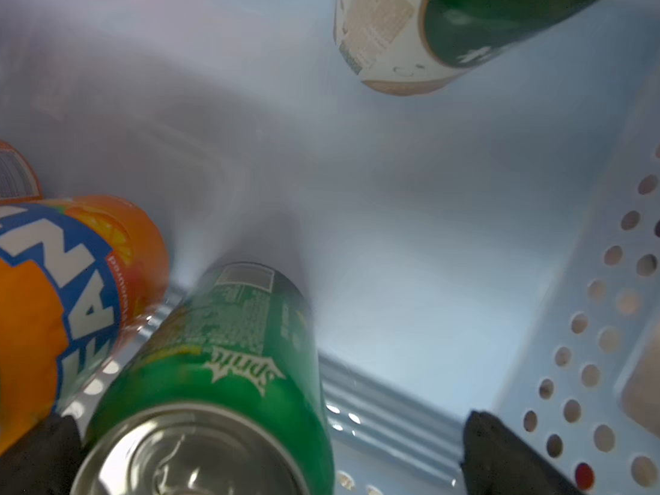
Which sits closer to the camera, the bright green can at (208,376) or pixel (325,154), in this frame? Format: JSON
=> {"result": "bright green can at (208,376)"}
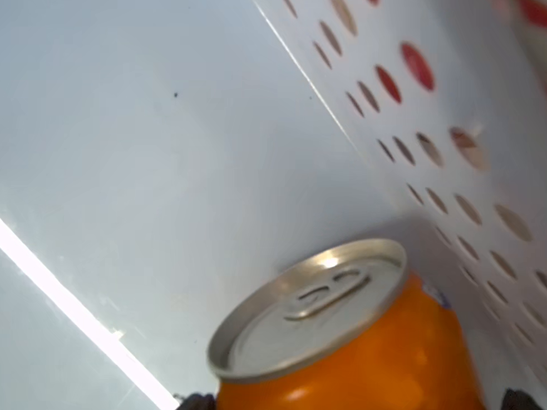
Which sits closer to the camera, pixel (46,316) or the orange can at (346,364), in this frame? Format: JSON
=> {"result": "orange can at (346,364)"}
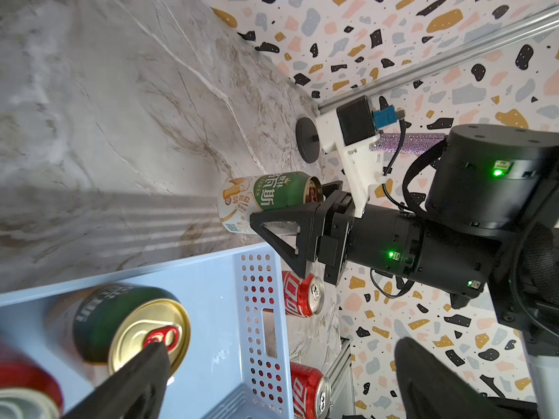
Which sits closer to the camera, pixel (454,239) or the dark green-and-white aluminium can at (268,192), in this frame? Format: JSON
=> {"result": "pixel (454,239)"}
